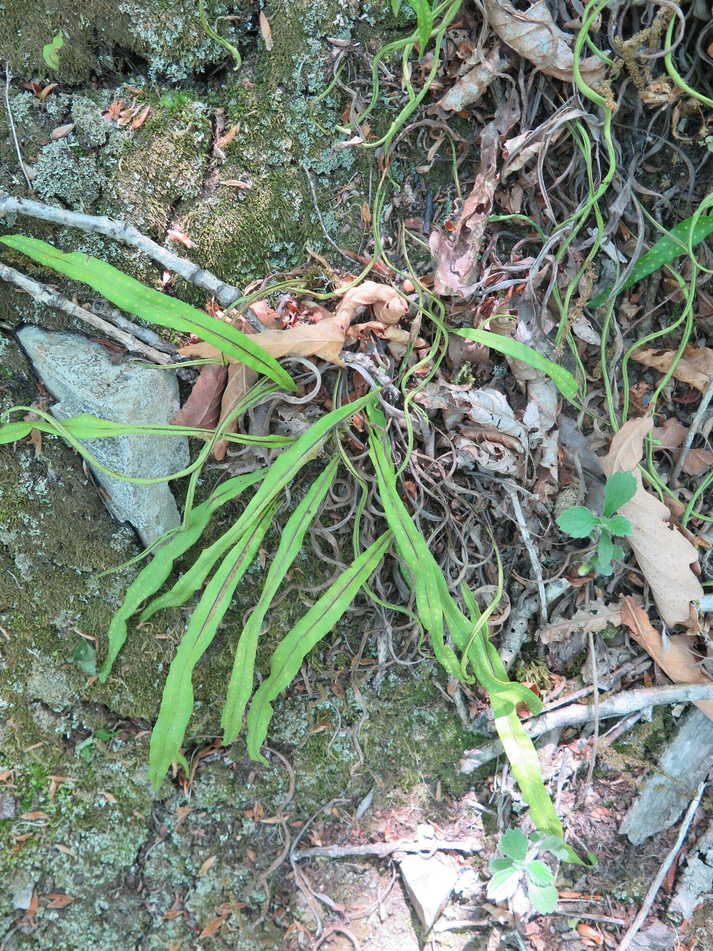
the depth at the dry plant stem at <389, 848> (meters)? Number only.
0.366

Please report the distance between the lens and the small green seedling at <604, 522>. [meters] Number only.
0.350

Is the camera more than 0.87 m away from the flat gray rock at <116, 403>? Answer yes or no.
no

